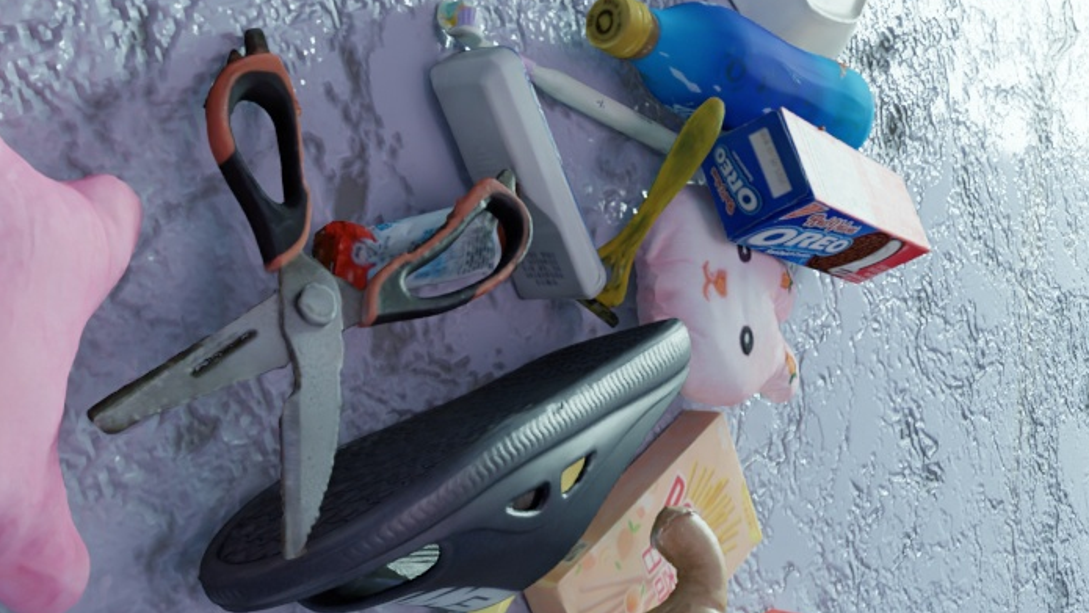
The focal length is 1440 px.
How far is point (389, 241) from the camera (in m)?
0.60
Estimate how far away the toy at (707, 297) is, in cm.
79.4
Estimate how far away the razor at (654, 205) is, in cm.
72.5
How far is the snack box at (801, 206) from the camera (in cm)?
82.4
